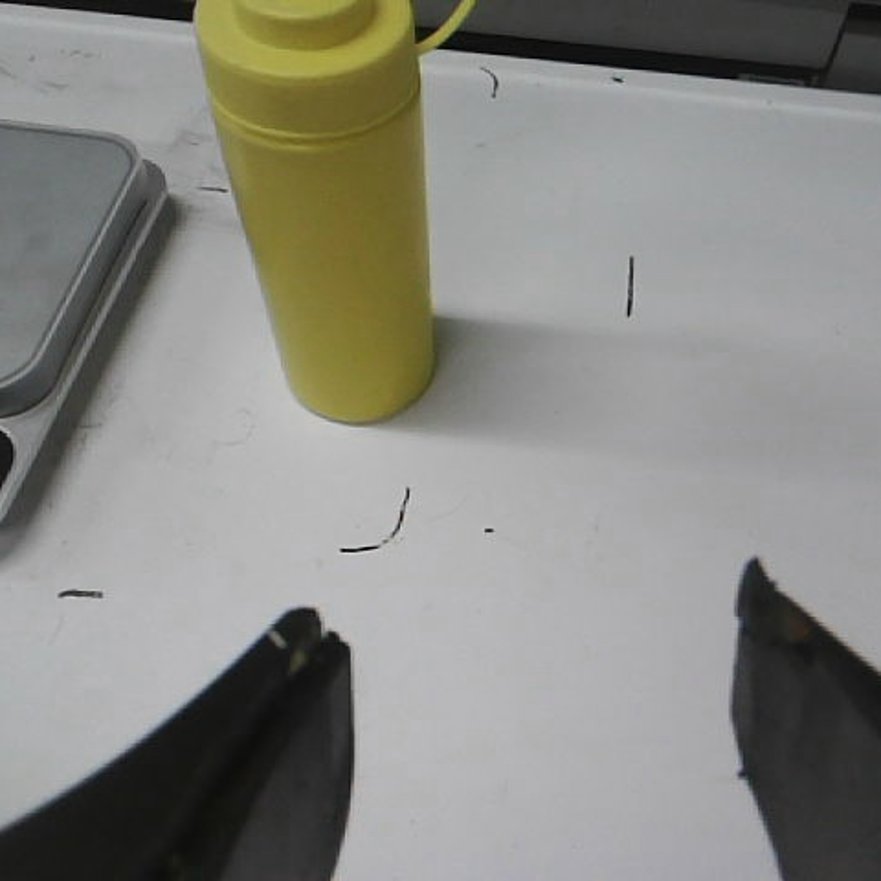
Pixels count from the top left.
[request] Depth reading at the bottle at (329, 221)?
1) 5.8 inches
2) 11.1 inches
[reply] 2
[request] In this picture, the bottle at (329, 221) is left of the gripper or right?
1) right
2) left
[reply] 2
[request] Relative to the claw's center line in the wrist camera, how far up or down is the bottle at (329, 221)?
1) 1.2 inches down
2) 1.2 inches up
[reply] 2
